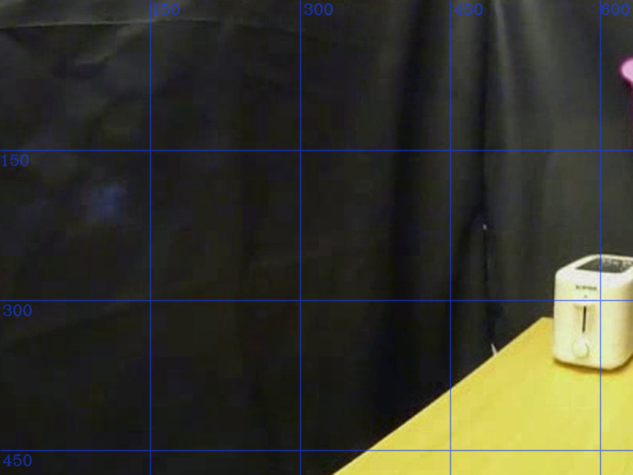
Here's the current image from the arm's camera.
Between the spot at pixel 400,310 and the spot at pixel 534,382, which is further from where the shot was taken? The spot at pixel 400,310
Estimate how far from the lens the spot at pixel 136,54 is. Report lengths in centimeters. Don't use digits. Fifty-five centimetres
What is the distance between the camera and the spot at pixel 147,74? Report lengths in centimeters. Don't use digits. Fifty-six centimetres
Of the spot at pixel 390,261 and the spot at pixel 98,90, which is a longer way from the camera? The spot at pixel 390,261
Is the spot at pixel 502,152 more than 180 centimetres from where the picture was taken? No
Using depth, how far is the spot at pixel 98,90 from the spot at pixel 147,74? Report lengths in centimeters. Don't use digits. Six centimetres
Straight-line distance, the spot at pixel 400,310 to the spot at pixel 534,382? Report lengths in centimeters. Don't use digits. Thirty-two centimetres
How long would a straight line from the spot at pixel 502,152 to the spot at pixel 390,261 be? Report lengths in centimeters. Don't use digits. Thirty-seven centimetres
